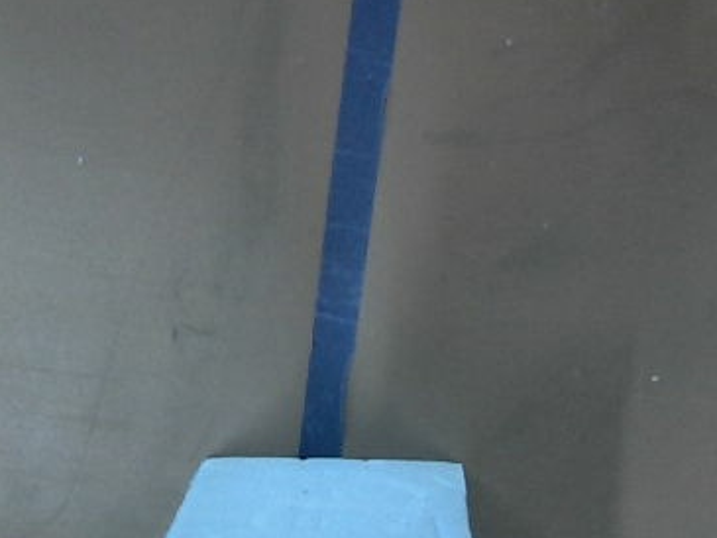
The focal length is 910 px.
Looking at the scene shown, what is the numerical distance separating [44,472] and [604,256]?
14.0 centimetres

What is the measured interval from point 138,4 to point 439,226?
80 millimetres

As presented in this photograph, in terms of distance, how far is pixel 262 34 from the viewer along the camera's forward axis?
0.194 m

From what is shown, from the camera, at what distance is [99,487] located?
0.218 meters

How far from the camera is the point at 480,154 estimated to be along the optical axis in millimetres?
196

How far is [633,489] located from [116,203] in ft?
0.439

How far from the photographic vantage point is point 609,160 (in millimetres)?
195

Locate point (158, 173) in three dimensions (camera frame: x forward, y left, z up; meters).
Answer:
(0.201, 0.044, 0.021)

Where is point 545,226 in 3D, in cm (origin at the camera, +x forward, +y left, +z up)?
(19.9, -4.0, 0.9)

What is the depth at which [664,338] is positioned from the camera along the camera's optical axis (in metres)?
0.202

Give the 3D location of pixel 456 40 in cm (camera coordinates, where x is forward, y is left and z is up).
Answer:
(19.2, -2.0, 4.7)

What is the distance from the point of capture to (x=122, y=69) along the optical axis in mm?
197

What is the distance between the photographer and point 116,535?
0.220m

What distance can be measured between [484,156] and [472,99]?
1.2 cm

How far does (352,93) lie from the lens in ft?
0.641

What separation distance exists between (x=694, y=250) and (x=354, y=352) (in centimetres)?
7.6

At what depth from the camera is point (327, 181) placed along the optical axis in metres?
0.199

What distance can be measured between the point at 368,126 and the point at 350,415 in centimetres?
6.6
